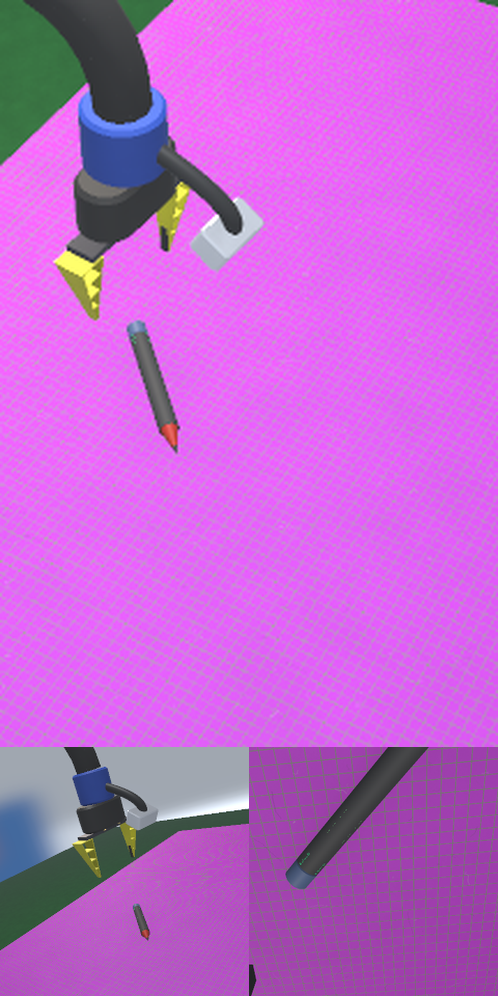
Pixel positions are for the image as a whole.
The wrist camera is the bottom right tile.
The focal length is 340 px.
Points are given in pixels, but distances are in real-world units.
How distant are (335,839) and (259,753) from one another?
0.062m

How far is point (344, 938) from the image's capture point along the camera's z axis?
10.02 inches

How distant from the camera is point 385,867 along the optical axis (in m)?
0.225

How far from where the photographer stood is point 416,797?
202 millimetres

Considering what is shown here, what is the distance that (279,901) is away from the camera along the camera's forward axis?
0.235 m

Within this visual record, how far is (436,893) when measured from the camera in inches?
9.34

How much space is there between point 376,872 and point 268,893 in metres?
0.076

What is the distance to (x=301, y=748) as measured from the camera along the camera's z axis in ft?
0.606

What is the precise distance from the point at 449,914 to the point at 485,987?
0.087 metres

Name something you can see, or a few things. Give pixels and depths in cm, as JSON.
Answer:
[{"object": "marker", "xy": [357, 807], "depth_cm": 18.6}]

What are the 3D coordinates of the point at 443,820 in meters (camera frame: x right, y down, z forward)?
(0.042, -0.031, 0.210)

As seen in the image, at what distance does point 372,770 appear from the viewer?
181mm

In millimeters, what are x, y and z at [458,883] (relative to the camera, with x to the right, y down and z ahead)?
(58, 9, 234)

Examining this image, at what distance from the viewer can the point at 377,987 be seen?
28.3 cm

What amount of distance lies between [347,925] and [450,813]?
0.107 meters
